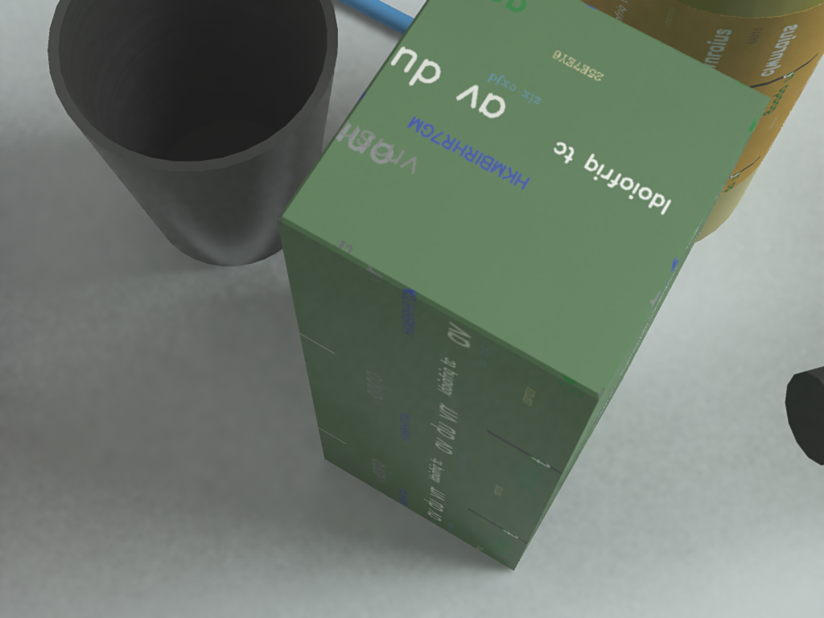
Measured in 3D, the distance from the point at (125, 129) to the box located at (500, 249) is 21 centimeters.
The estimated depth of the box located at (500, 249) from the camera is 26 centimeters.
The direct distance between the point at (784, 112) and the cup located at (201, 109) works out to 19 centimeters.
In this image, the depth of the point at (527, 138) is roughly 27 centimeters.
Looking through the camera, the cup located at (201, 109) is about 48 centimeters away.
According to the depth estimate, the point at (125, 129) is 44 centimeters from the camera.
